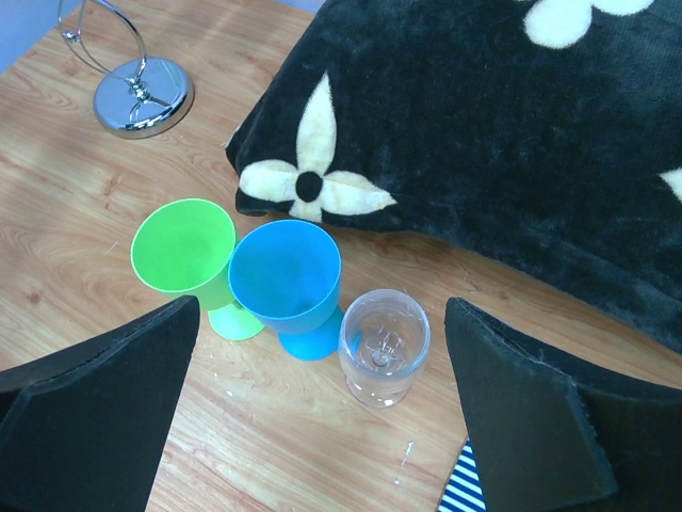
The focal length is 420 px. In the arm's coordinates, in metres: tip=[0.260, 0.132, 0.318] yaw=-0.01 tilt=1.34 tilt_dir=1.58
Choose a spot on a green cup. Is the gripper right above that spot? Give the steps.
Green cup: at (185, 242)
Where the gripper would land: (347, 408)
Error right in the picture ~ -0.140 m
Error up in the picture ~ 0.127 m
Picture right, in the arm's axes = (cos(yaw), sin(yaw)) = (cos(-0.01), sin(-0.01)) = (1.000, -0.010)
Picture up, in the arm's axes = (-sin(yaw), cos(yaw)) = (0.010, 1.000)
Move = error right * picture right + error up * picture up = -0.140 * (1.000, -0.010) + 0.127 * (0.010, 1.000) = (-0.139, 0.128) m
Target = tip + move = (0.260, 0.132) + (-0.139, 0.128) = (0.121, 0.260) m
Distance to move = sqrt((-0.139)**2 + 0.128**2) = 0.189 m
Lined up (within 0.02 m)? 0.189 >= 0.02, so no
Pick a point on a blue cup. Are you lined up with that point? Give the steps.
Blue cup: at (285, 266)
Where the gripper would land: (347, 408)
Error right in the picture ~ -0.049 m
Error up in the picture ~ 0.103 m
Picture right, in the arm's axes = (cos(yaw), sin(yaw)) = (cos(-0.01), sin(-0.01)) = (1.000, -0.010)
Picture up, in the arm's axes = (-sin(yaw), cos(yaw)) = (0.010, 1.000)
Move = error right * picture right + error up * picture up = -0.049 * (1.000, -0.010) + 0.103 * (0.010, 1.000) = (-0.048, 0.103) m
Target = tip + move = (0.260, 0.132) + (-0.048, 0.103) = (0.212, 0.235) m
Distance to move = sqrt((-0.048)**2 + 0.103**2) = 0.114 m
Lined up (within 0.02 m)? 0.114 >= 0.02, so no
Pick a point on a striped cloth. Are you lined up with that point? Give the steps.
Striped cloth: at (463, 495)
Where the gripper would land: (347, 408)
Error right in the picture ~ 0.107 m
Error up in the picture ~ -0.078 m
Picture right, in the arm's axes = (cos(yaw), sin(yaw)) = (cos(-0.01), sin(-0.01)) = (1.000, -0.010)
Picture up, in the arm's axes = (-sin(yaw), cos(yaw)) = (0.010, 1.000)
Move = error right * picture right + error up * picture up = 0.107 * (1.000, -0.010) + (-0.078) * (0.010, 1.000) = (0.106, -0.079) m
Target = tip + move = (0.260, 0.132) + (0.106, -0.079) = (0.366, 0.053) m
Distance to move = sqrt(0.106**2 + (-0.079)**2) = 0.132 m
Lined up (within 0.02 m)? 0.132 >= 0.02, so no
